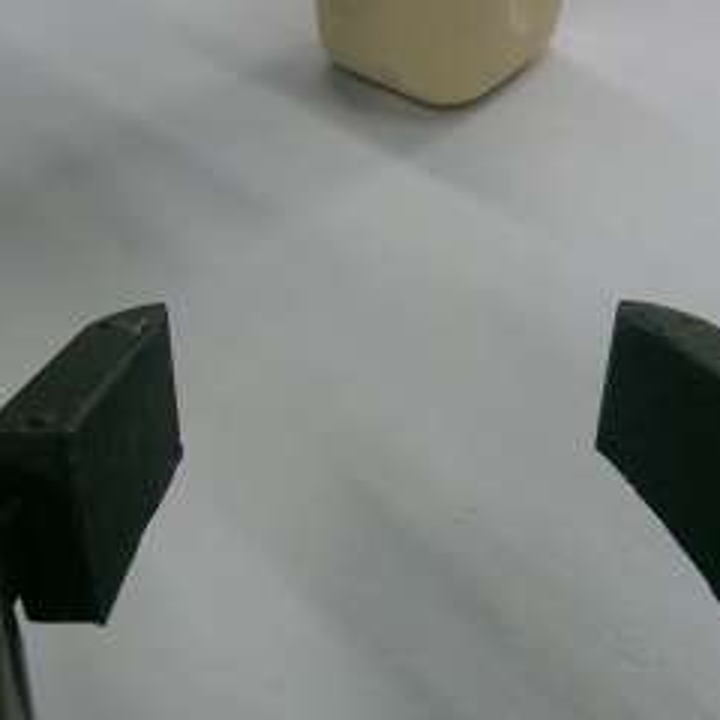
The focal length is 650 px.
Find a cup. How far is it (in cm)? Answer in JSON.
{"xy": [439, 46], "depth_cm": 23.3}
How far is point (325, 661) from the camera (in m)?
0.140
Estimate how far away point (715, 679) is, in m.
0.135
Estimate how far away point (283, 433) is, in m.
0.176
